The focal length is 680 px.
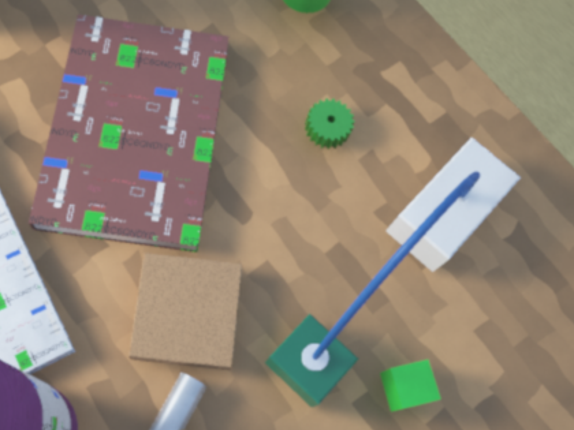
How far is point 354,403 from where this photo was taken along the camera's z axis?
0.64 metres

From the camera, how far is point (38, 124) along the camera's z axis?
0.69 m

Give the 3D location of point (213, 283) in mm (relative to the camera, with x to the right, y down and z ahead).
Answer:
(-70, 65, 639)

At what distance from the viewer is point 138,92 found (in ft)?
2.29

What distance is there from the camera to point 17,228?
25.71 inches

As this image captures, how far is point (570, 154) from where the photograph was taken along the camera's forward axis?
1.49 meters

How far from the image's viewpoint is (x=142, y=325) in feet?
2.02

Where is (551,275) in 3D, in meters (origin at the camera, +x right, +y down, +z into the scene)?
(0.271, 0.062, 0.716)

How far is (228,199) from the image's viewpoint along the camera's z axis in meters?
0.70

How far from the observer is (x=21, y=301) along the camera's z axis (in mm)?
613

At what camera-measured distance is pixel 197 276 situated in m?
0.64
